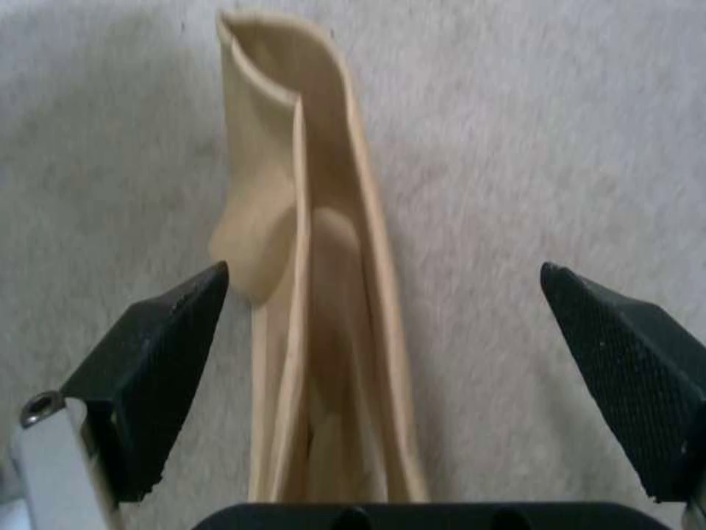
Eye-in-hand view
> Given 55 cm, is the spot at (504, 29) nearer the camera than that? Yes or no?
yes
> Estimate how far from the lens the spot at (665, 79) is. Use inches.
About 8.4 in from the camera.
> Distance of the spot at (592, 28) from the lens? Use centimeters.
Around 22.8 cm.
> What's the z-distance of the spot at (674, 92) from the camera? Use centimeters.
Looks like 21.0 cm.
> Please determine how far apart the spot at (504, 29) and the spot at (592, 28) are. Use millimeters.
Straight line: 55 mm.
